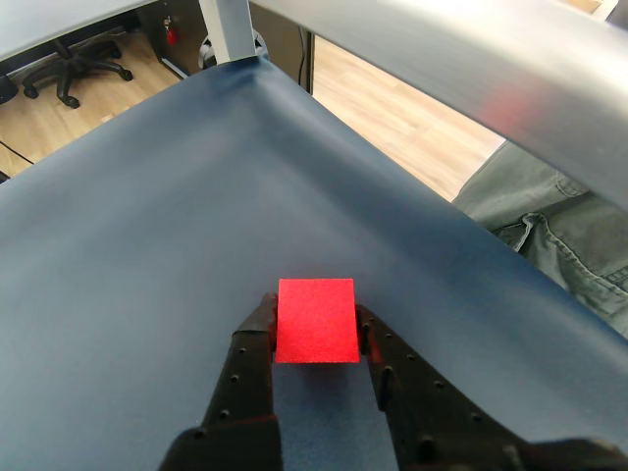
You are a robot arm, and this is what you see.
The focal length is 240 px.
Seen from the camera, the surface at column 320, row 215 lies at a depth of 168 millimeters.
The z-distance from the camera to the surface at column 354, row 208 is 170 millimeters.
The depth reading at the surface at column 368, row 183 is 180 millimeters.
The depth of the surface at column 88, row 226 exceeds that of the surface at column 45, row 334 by 26 millimeters.
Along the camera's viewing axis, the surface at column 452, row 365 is 131 millimeters out.
